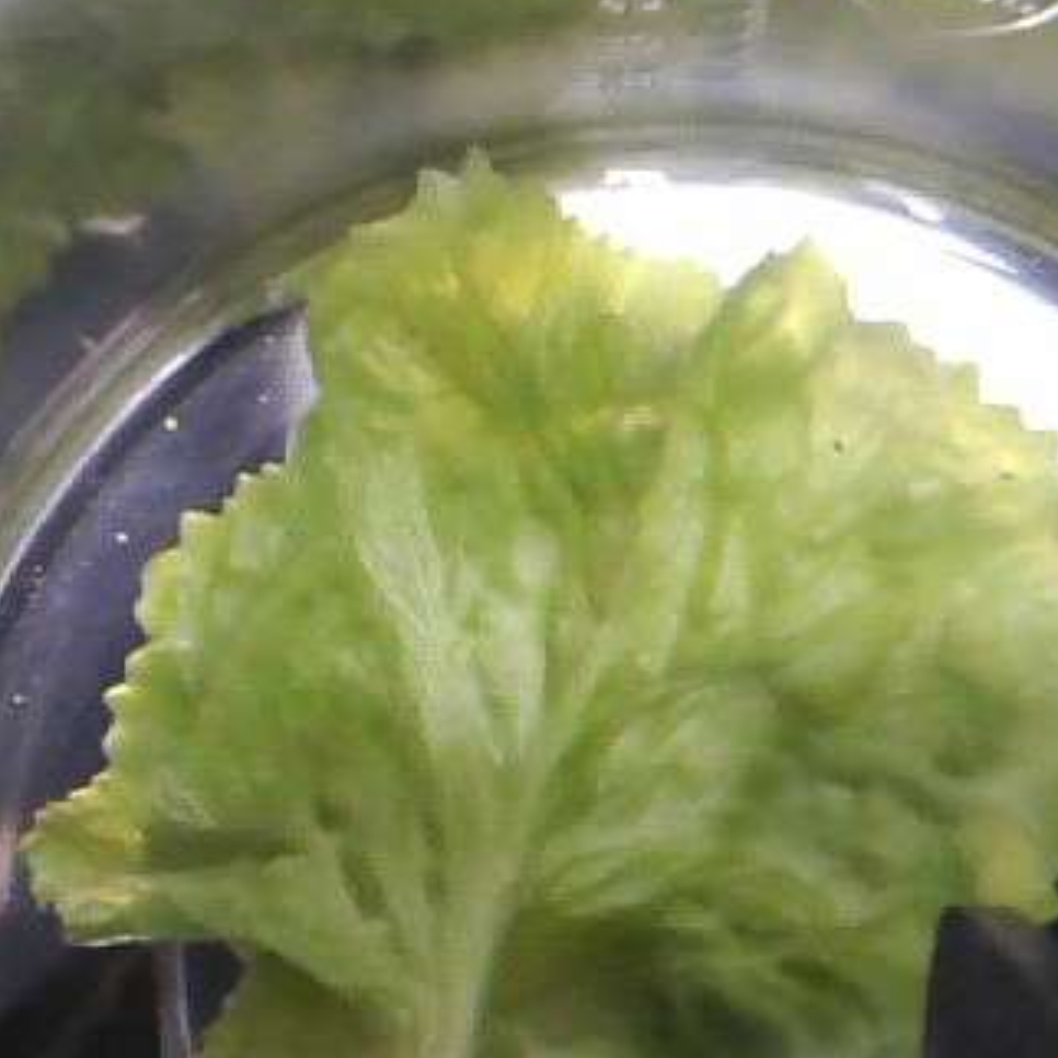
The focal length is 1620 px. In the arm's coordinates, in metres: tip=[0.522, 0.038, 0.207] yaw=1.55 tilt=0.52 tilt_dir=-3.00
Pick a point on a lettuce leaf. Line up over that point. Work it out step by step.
Lettuce leaf: pixel (606, 662)
Going straight down, the gripper lands at: (544, 1014)
Gap right in the image ≈ 0.005 m
Gap up in the image ≈ 0.028 m
Image right, in the arm's axes = (cos(yaw), sin(yaw)) = (cos(1.55), sin(1.55)) = (0.021, 1.000)
Image up, in the arm's axes = (-sin(yaw), cos(yaw)) = (-1.000, 0.021)
Move = gap right × image right + gap up × image up = 0.005 × (0.021, 1.000) + 0.028 × (-1.000, 0.021) = (-0.028, 0.006) m
Goal = tip + move = (0.522, 0.038) + (-0.028, 0.006) = (0.494, 0.044) m
Distance to move = √((-0.028)² + 0.006²) = 0.029 m
Lined up before the move (within 0.02 m)? 0.029 ≥ 0.02, so no
